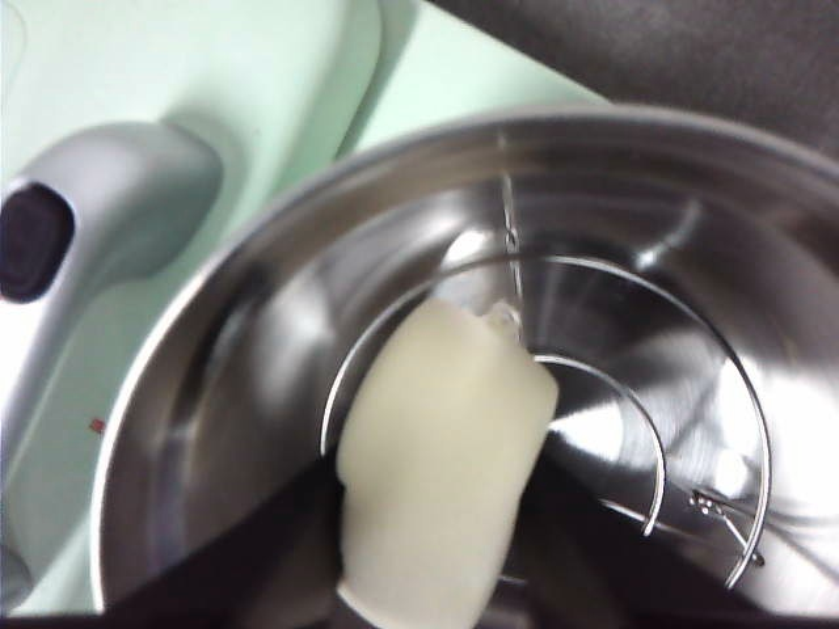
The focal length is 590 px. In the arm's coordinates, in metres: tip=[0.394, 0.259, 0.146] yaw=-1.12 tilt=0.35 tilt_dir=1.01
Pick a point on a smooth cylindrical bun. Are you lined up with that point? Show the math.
Smooth cylindrical bun: pixel (438, 478)
Spot straight below the gripper: (434, 454)
Gap right in the picture ≈ 0.006 m
Gap up in the picture ≈ 0.006 m (measured parallel to the ground, though from here the point appears below the landing spot)
Picture right, in the arm's axes = (cos(yaw), sin(yaw)) = (cos(-1.12), sin(-1.12)) = (0.436, -0.900)
Picture up, in the arm's axes = (-sin(yaw), cos(yaw)) = (0.900, 0.436)
Move = gap right · picture right + gap up · picture up = 0.006 · (0.436, -0.900) + 0.006 · (0.900, 0.436) = (0.008, -0.003) m
Goal = tip + move = (0.394, 0.259) + (0.008, -0.003) = (0.402, 0.256) m
Distance to move = √(0.008² + (-0.003)²) = 0.009 m
Lined up (within 0.02 m)? 0.009 < 0.02, so yes
